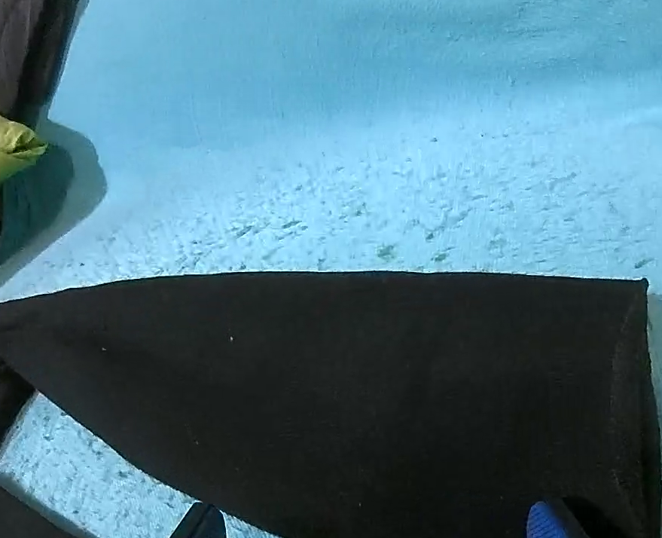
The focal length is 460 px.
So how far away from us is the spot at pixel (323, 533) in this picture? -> I'd say 11.8 cm.
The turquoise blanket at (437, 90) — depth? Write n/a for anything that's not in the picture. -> I'd say 42.5 cm.
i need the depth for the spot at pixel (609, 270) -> It's roughly 17.8 cm from the lens.
